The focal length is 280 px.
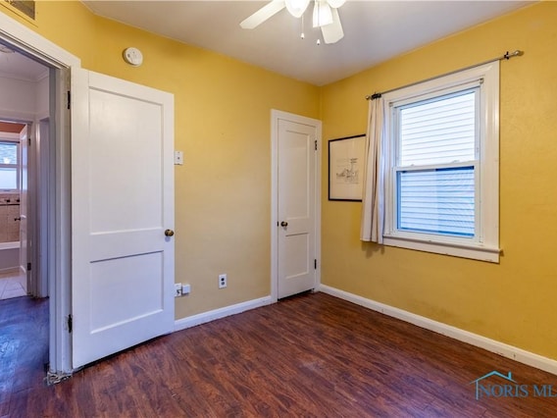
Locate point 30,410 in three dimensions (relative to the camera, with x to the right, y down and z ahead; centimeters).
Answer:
(-139, 113, 153)

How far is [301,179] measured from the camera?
3468 mm

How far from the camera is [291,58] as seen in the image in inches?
112

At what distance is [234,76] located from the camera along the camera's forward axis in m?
2.87

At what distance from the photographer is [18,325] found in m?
2.53

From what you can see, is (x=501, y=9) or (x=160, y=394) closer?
(x=160, y=394)

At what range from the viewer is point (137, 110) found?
2141 mm

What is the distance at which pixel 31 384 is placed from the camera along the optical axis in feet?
5.72

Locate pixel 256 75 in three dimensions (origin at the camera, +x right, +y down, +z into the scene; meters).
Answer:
(-0.24, -1.44, 3.03)

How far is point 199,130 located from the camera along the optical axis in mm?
2620

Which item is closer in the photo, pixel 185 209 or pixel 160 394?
pixel 160 394

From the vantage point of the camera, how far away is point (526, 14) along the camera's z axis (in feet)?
6.97

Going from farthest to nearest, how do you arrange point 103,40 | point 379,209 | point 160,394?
point 379,209 → point 103,40 → point 160,394

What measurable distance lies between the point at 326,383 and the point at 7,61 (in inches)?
163

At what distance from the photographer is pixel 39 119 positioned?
10.4 ft

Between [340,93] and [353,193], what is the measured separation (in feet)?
3.94

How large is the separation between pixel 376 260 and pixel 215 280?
67.2 inches

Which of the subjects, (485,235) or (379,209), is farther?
(379,209)

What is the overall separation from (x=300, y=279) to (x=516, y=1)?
10.0 ft

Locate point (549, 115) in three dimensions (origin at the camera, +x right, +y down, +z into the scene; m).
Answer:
(1.88, -0.65, 2.06)

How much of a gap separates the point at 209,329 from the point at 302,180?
195cm

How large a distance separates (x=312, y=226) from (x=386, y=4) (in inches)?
90.5

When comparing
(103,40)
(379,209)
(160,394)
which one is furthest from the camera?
(379,209)
